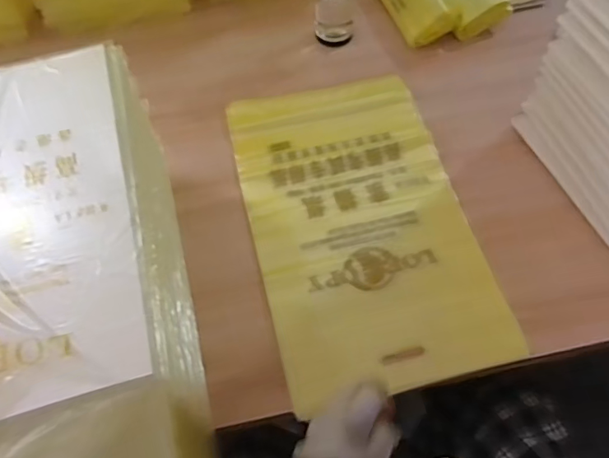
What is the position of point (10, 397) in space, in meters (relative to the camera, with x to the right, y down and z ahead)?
(-0.210, 0.120, 0.361)

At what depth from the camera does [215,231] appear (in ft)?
2.313

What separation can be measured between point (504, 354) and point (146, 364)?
1.387ft

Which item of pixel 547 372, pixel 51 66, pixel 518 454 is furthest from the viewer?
pixel 547 372

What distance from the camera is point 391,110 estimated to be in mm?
797

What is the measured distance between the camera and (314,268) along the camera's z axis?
2.186ft

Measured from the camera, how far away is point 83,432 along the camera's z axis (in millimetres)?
356

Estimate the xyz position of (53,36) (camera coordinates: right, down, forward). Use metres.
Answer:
(-0.462, -0.354, 0.931)

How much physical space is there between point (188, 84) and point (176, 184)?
188 mm

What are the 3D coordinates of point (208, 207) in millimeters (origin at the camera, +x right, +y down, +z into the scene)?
(-138, -30, 728)

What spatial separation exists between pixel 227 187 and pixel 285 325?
236 mm

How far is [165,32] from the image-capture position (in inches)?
35.73

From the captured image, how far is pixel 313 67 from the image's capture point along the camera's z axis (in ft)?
2.829

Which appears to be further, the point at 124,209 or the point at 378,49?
the point at 378,49

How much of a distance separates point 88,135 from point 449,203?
467mm

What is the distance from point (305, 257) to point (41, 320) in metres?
0.354

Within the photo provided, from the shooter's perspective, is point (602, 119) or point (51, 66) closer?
point (51, 66)

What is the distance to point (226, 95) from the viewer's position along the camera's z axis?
0.825m

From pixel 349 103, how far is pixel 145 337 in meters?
0.551

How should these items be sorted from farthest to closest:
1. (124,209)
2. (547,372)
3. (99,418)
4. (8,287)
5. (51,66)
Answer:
1. (547,372)
2. (51,66)
3. (124,209)
4. (8,287)
5. (99,418)

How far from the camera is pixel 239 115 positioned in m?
0.806

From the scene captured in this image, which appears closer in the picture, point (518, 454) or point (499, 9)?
point (518, 454)

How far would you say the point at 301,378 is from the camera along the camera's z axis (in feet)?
1.955
